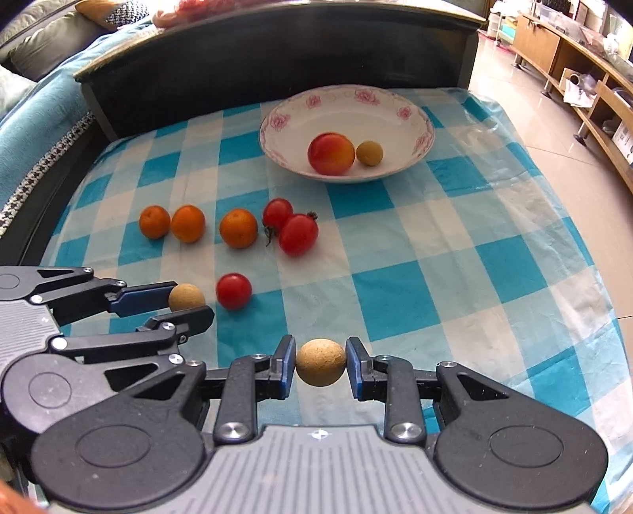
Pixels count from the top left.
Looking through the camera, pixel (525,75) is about 42 inches away.
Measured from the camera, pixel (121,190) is 12 inches away.
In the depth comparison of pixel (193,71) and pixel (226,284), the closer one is pixel (226,284).
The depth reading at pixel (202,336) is 9 inches.
